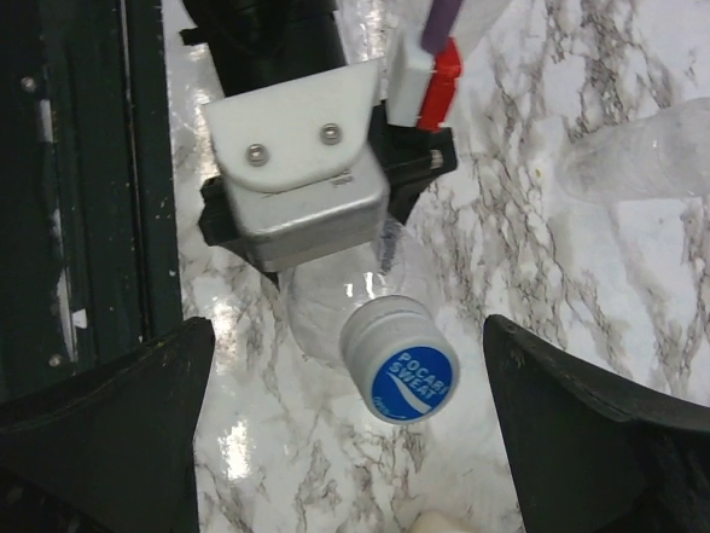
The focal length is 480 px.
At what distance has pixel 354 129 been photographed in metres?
0.126

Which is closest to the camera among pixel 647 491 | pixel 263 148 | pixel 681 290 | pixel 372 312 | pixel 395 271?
pixel 647 491

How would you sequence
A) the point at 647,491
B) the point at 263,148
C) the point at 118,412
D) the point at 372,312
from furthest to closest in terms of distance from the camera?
the point at 372,312 > the point at 263,148 > the point at 118,412 > the point at 647,491

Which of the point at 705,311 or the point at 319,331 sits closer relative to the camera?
the point at 319,331

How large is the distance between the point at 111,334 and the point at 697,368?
1.836 ft

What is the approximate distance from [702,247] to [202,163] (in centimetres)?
47.9

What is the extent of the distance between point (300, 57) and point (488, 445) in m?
0.397

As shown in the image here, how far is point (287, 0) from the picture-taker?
179 millimetres

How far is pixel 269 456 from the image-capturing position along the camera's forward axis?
0.442 metres

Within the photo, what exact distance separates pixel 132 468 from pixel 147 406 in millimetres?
13

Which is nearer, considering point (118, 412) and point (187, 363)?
point (118, 412)

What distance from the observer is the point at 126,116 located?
41.9 cm

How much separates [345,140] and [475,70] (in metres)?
0.353

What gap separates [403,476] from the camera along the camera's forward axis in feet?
1.476

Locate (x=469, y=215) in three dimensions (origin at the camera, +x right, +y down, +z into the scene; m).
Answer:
(0.105, -0.047, 0.436)

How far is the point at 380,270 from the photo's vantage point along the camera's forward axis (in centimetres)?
16.7

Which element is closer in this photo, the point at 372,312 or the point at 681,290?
the point at 372,312

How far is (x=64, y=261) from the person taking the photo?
42.0 cm

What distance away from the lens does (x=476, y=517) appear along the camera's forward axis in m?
0.457

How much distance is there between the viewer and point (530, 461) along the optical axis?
0.105 meters

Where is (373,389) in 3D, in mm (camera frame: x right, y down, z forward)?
(5, 34, 132)

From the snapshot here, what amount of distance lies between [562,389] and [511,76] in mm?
408

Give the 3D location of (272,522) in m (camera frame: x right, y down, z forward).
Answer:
(-0.078, 0.241, 0.447)
